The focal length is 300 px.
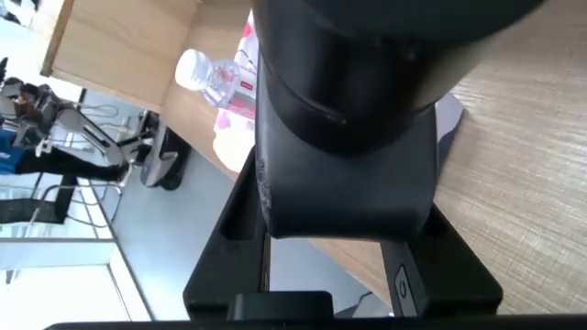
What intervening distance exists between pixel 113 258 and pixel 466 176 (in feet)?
9.833

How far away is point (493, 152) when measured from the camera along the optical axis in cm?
28.1

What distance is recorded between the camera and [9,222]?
2.397 meters

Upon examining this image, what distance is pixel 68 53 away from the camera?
0.657 metres

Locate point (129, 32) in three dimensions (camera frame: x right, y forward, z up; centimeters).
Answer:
(-38.8, 70.3, 31.1)

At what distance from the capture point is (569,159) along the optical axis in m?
0.244

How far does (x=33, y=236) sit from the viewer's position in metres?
2.433

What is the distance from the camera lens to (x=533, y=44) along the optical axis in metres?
0.281

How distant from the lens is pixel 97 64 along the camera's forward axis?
27.24 inches

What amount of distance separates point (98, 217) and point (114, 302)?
89.7 cm

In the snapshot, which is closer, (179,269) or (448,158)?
(448,158)

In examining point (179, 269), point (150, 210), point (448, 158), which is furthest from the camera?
point (150, 210)

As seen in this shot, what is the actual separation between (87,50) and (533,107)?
0.819 metres

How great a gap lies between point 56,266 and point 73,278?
17.3 cm

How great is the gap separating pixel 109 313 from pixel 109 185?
127.5cm

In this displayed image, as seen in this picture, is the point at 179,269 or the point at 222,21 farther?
the point at 179,269

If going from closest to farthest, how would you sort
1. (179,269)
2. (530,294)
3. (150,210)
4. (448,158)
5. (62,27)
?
(530,294)
(448,158)
(62,27)
(179,269)
(150,210)

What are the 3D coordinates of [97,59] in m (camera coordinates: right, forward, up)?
(-0.454, 0.688, 0.243)

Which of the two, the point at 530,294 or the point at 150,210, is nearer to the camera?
the point at 530,294

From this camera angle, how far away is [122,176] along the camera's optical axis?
9.004ft

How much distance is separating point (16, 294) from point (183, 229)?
1342 mm

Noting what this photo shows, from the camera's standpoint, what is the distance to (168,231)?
2.140 m

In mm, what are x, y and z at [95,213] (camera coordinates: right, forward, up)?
(-1914, 2874, -473)
